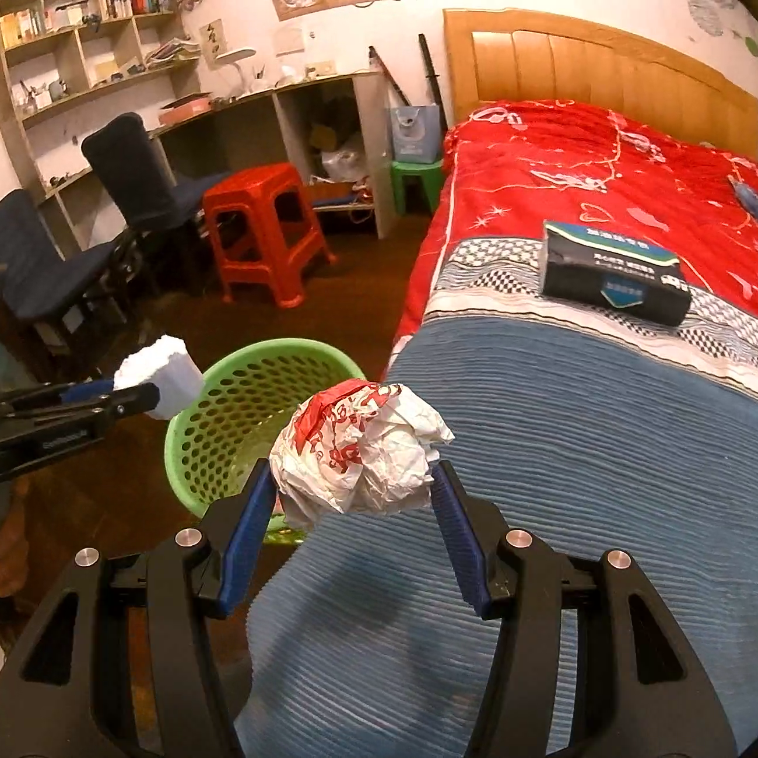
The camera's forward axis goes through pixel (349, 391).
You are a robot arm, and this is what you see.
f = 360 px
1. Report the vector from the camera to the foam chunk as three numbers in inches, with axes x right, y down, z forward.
(-5.2, -0.1, 8.6)
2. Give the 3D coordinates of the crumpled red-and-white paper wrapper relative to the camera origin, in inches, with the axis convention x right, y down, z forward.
(0.1, 0.9, 4.2)
